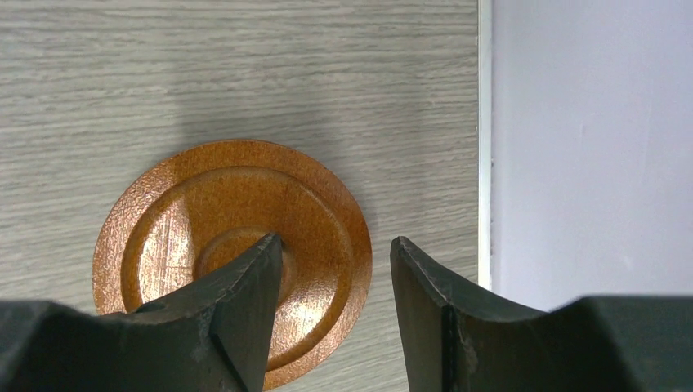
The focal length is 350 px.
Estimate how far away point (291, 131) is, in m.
0.15
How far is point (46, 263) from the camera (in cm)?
13.1
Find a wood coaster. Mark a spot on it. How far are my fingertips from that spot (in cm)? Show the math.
Where the fingertips would meet: at (335, 243), depth ≈ 14.9 cm
Wood coaster: at (237, 189), depth ≈ 13.9 cm
Ahead = object depth − fingertip depth = 13.9 − 14.9 = -1.0 cm
Right of the fingertips ≈ -3.8 cm
Down from the fingertips ≈ -2.2 cm
Total distance = √(ahead² + right² + down²) = √((-1.0)² + (-3.8)² + (-2.2)²) = 4.5 cm
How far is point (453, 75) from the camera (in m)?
0.17
